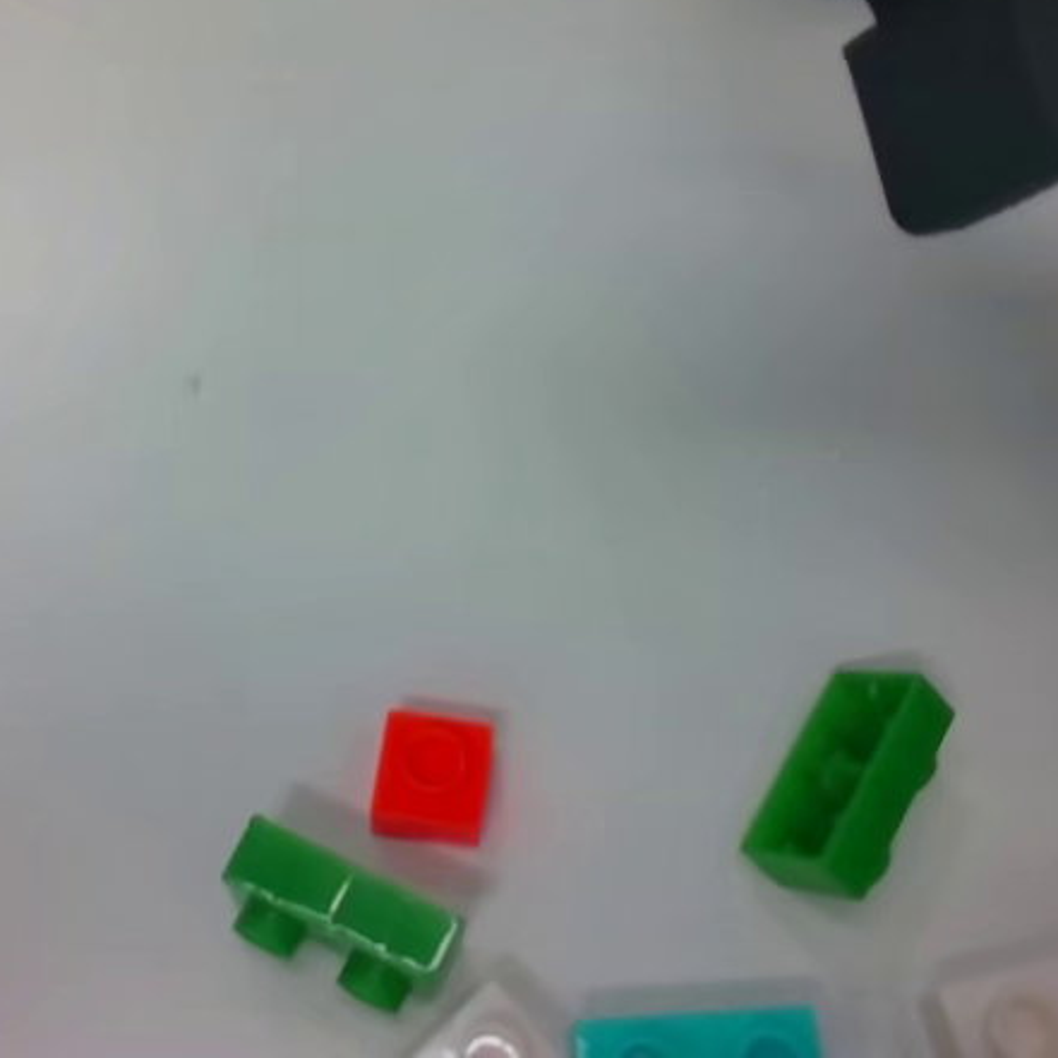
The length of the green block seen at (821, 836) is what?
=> 3.4 centimetres
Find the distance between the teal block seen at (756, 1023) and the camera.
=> 18.9 centimetres
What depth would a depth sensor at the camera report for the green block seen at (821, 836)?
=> 19.8 centimetres
